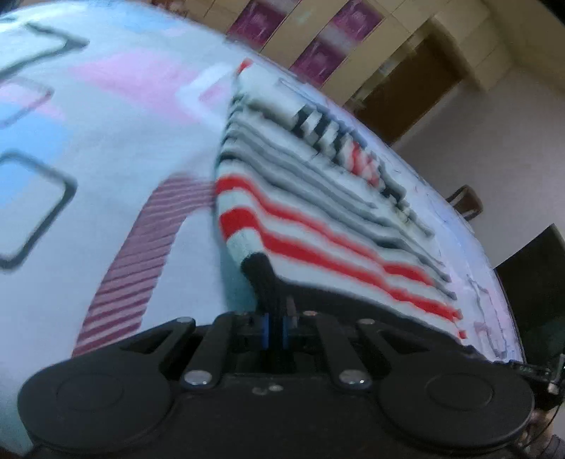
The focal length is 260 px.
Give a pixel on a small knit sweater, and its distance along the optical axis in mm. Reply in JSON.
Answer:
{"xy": [318, 198], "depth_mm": 247}

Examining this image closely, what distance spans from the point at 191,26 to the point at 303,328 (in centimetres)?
60.7

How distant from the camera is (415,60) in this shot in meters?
2.254

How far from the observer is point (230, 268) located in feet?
0.526

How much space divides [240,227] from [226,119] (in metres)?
0.161

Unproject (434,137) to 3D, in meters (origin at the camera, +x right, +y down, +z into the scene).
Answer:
(2.069, -1.347, 2.782)

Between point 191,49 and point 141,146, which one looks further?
point 191,49

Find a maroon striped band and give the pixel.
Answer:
(141,254)

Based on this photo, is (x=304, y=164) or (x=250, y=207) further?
(x=304, y=164)

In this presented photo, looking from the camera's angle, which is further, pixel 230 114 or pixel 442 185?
pixel 442 185

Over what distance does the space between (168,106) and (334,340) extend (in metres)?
0.249

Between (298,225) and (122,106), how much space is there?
191 mm

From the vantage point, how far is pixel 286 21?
1845 millimetres

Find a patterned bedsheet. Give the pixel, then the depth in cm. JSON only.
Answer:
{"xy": [106, 117], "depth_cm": 16.4}

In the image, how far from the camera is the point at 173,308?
12.5 cm

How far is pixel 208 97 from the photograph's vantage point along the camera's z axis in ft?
0.879

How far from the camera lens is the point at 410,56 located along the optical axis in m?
2.223

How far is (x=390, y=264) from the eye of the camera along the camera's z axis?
25.5 centimetres

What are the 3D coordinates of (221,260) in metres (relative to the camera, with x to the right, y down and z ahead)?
(-0.036, 0.013, 0.161)

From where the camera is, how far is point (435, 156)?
2.704m
